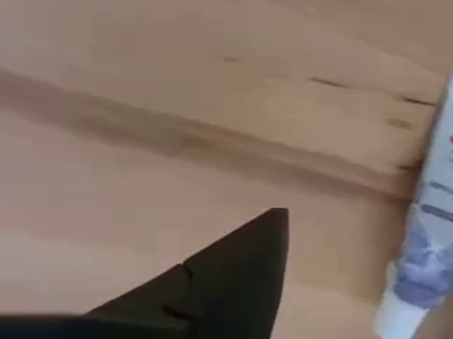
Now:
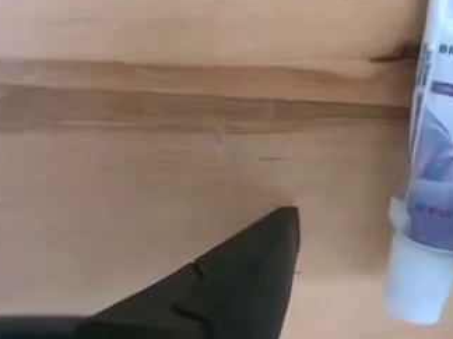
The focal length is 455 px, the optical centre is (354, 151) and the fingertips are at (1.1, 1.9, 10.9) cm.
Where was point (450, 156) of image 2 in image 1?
[426, 252]
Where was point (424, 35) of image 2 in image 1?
[424, 170]
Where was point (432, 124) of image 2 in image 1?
[419, 231]
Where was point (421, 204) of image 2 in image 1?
[405, 276]
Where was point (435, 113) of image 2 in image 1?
[422, 223]
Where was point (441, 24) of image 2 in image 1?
[434, 167]
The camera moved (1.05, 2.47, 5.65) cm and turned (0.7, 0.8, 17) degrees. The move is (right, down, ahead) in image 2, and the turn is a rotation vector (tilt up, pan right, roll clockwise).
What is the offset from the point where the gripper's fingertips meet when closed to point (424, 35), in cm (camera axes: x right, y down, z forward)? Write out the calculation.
In image 1: (424, 170)
Lens distortion: small
Corrected for the turn = (424, 170) rotated by (-0.7, -0.8, -17) degrees = (421, 155)
Parallax in y = 155 − 35 = 120 px
Pixels from centre = 155 − 151 = 4 px
Depth = (focal length × move down − pixels from centre × move ahead) ÷ parallax = (455 × 2.47 − 4 × 5.65) ÷ 120 = (1123.85 − 22.6) ÷ 120 = 1101.25 ÷ 120 = 9.2 cm
Right of the camera = (x − centre x) × depth ÷ focal length = (424 − 354) × 9.2 ÷ 455 = 1.4 cm
Down from the camera = (y − centre y) × depth ÷ focal length = (35 − 151) × 9.2 ÷ 455 = -2.3 cm
From the fingertips = (right, down, depth) − fingertips = (1.4, -2.3, 9.2) − (1.1, 1.9, 10.9) = (0.3, -4.2, -1.7) cm
Between the fingers? no
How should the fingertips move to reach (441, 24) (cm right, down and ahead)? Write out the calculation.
In image 1: (434, 167)
Lens distortion: small
Corrected for the turn = (434, 167) rotated by (-0.7, -0.8, -17) degrees = (430, 149)
Parallax in y = 149 − 24 = 125 px
Pixels from centre = 149 − 151 = -2 px
Depth = (focal length × move down − pixels from centre × move ahead) ÷ parallax = (455 × 2.47 − (-2) × 5.65) ÷ 125 = (1123.85 − (-11.3)) ÷ 125 = 1135.15 ÷ 125 = 9.1 cm
Right of the camera = (x − centre x) × depth ÷ focal length = (441 − 354) × 9.1 ÷ 455 = 1.7 cm
Down from the camera = (y − centre y) × depth ÷ focal length = (24 − 151) × 9.1 ÷ 455 = -2.5 cm
From the fingertips = (right, down, depth) − fingertips = (1.7, -2.5, 9.1) − (1.1, 1.9, 10.9) = (0.6, -4.4, -1.8) cm
Between the fingers? no
